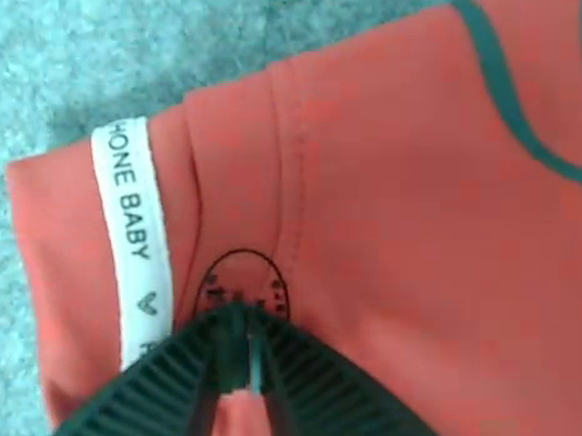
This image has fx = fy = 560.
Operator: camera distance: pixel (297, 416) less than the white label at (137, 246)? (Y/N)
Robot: Y
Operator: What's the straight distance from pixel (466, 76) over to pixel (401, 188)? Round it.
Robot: 1 inch
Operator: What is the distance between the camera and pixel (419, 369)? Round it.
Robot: 5 inches
